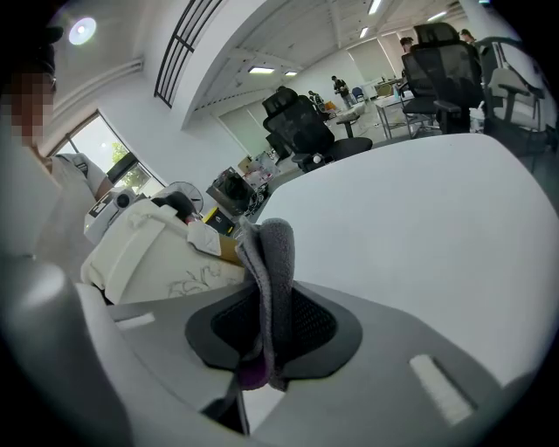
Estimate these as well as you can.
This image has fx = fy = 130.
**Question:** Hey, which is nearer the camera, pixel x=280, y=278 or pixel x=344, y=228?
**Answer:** Pixel x=280, y=278

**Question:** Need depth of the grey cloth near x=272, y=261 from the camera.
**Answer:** About 3.0 inches

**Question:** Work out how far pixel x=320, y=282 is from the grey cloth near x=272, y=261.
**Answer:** About 4.3 inches

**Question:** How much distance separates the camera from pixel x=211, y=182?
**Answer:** About 116.1 inches

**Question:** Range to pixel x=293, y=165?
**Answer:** About 135.6 inches

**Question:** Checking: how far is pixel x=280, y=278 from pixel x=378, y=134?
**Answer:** About 128.1 inches

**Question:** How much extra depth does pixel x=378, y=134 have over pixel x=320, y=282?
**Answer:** About 72.9 inches

